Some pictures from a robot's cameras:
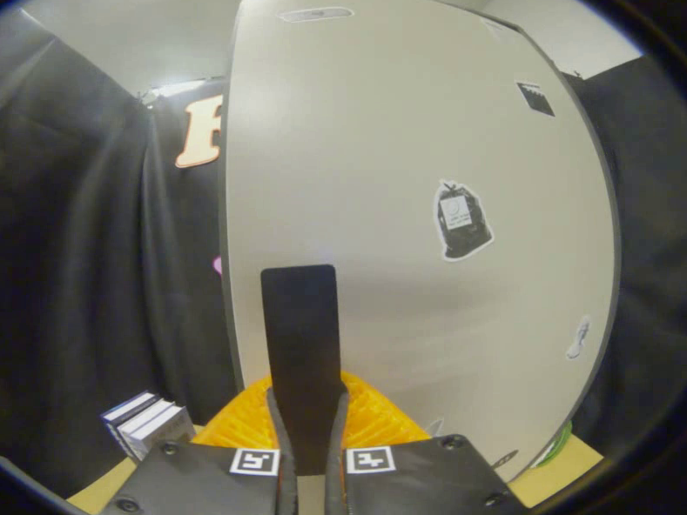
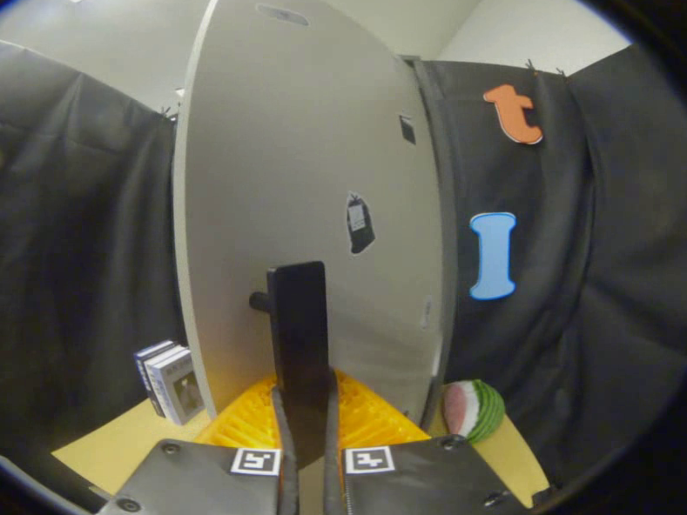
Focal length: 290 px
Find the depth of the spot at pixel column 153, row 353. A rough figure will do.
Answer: 60 cm.
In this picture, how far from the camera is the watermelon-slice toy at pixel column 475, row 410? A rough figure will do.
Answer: 56 cm.
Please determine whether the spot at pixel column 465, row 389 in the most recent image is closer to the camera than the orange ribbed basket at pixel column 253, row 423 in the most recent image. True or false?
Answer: False.
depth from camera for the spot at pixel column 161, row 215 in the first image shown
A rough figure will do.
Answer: 72 cm.
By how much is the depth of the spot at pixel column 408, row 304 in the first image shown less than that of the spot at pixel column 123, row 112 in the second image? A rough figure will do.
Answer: 55 cm.
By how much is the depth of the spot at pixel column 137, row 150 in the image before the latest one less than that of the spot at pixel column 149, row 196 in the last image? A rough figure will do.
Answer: 21 cm.
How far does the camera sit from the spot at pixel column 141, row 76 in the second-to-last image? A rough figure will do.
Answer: 70 cm.
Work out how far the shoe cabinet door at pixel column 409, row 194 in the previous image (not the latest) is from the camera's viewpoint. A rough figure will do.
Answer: 16 cm.
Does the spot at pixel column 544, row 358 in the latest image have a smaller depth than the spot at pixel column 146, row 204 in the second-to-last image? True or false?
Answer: False.
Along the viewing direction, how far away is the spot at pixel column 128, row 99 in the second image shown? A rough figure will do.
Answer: 72 cm.
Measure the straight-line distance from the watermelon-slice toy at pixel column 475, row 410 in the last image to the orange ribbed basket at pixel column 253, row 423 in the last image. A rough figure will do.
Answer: 70 cm.
